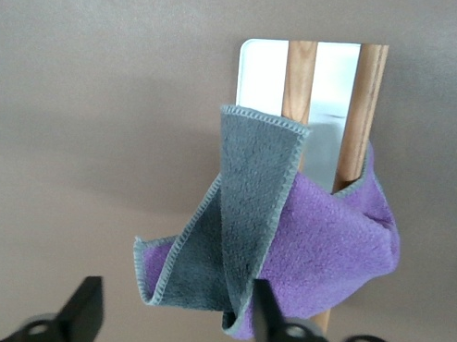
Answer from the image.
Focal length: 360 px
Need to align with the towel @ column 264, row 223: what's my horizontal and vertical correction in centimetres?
4.3 cm to the right / 3.4 cm up.
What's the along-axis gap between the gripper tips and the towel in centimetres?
About 2.3 cm.
